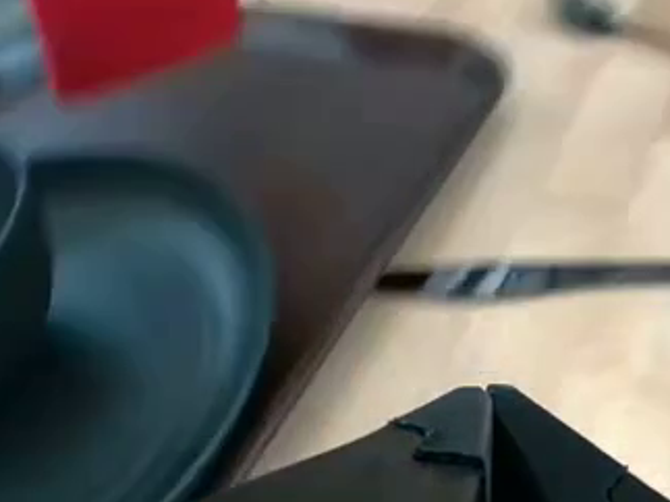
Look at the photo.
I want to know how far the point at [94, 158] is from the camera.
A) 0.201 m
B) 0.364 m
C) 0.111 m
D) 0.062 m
B

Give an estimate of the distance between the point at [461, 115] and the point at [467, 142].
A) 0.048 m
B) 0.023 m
A

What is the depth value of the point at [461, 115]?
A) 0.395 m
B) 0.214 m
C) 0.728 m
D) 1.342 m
A

